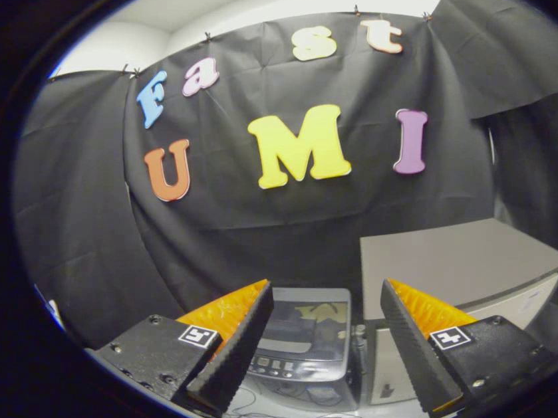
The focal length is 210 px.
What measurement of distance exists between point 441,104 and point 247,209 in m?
0.94

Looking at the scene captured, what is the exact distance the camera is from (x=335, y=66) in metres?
0.64

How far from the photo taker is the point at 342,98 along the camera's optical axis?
0.67m

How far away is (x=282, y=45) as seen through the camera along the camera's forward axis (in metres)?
0.65

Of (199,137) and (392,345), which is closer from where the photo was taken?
(392,345)

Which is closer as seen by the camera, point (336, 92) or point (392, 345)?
point (392, 345)

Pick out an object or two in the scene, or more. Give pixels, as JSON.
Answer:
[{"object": "grey cabinet", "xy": [453, 260]}]

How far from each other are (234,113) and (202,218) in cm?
53.3

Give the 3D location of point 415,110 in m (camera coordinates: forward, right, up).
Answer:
(0.607, 0.492, 0.435)

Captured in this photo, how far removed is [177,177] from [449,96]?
1247mm

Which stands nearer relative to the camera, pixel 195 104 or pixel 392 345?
pixel 392 345

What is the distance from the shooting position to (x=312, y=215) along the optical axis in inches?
32.11

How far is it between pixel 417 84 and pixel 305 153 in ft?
1.85

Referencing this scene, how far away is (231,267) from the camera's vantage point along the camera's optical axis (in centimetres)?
97.2

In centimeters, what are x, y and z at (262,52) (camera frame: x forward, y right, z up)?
(68.3, -13.3, 75.8)

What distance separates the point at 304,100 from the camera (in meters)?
0.70

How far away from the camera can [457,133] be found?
0.55m

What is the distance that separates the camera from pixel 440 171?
2.075 feet
